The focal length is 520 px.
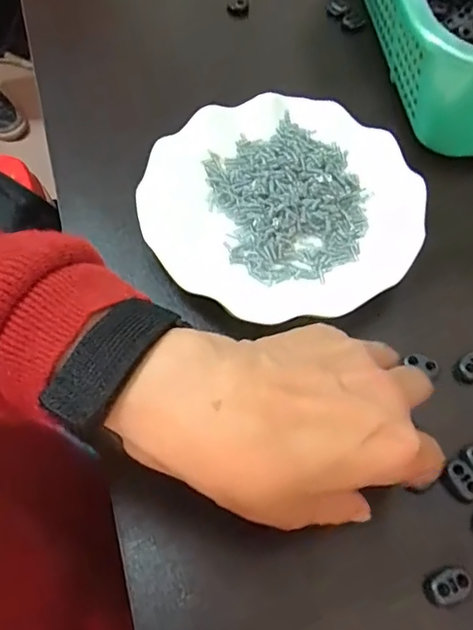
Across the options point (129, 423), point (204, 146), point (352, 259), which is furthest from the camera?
point (204, 146)

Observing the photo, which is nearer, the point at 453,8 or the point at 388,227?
the point at 388,227

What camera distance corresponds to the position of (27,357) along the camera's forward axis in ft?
0.589

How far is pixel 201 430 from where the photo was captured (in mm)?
175

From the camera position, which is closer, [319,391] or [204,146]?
[319,391]

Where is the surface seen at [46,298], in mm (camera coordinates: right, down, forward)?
(-68, -6, 185)

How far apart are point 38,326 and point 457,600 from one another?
0.224 meters

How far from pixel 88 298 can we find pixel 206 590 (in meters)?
0.154

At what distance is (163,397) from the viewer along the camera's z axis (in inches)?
6.89

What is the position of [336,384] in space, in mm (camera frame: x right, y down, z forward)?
(37, 26, 193)

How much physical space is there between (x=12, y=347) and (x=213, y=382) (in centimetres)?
7.1

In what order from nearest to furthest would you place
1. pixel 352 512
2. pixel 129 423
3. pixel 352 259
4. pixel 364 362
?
pixel 129 423, pixel 364 362, pixel 352 512, pixel 352 259

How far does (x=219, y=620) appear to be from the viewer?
0.794 feet

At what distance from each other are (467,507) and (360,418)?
12.8 centimetres

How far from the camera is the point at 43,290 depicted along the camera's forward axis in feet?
0.609

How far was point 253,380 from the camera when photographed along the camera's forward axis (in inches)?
7.27

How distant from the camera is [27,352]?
0.180 metres

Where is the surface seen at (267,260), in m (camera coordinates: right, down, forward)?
(0.020, -0.035, 0.333)

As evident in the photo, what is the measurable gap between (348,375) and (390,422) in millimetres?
22

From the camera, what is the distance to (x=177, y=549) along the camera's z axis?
0.256m

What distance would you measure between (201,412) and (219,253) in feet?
0.573

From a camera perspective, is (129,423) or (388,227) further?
(388,227)

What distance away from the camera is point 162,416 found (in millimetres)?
175
